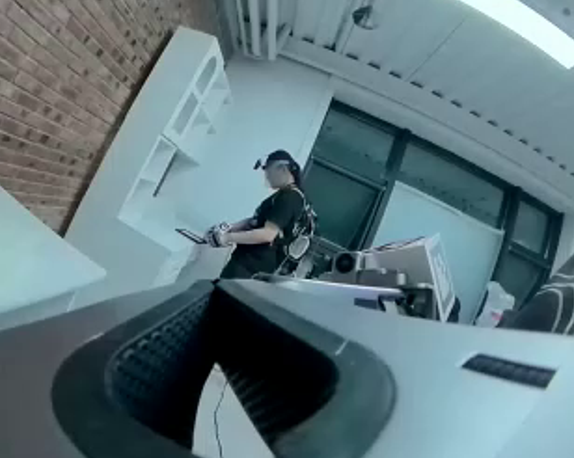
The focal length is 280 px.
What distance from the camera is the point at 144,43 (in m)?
1.158

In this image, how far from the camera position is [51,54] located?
0.669 m

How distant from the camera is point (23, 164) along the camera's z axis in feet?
2.714

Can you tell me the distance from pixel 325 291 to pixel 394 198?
327.1 cm

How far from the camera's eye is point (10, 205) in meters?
0.674

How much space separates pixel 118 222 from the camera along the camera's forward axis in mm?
1310

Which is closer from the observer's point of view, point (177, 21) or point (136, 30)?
point (136, 30)

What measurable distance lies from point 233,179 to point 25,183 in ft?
5.712

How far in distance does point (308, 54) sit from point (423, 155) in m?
1.807

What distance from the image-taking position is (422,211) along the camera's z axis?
128.88 inches

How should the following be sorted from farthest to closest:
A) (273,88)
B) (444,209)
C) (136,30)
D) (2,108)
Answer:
(444,209), (273,88), (136,30), (2,108)

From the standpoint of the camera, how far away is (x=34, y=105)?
28.68 inches

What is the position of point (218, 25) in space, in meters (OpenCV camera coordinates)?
(-0.513, -1.693, 1.886)

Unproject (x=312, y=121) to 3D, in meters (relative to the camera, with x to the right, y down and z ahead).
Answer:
(0.275, -1.023, 2.643)

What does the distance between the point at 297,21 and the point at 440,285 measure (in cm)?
287.9

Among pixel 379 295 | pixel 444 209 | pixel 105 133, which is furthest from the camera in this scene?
pixel 444 209

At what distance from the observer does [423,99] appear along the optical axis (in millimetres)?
2761

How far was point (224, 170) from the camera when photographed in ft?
8.054

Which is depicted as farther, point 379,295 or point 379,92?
point 379,92

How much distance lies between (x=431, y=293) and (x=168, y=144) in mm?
1563

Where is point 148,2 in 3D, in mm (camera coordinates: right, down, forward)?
(-668, -1121, 983)

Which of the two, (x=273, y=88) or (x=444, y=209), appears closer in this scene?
(x=273, y=88)

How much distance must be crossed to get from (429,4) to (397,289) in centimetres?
238.7
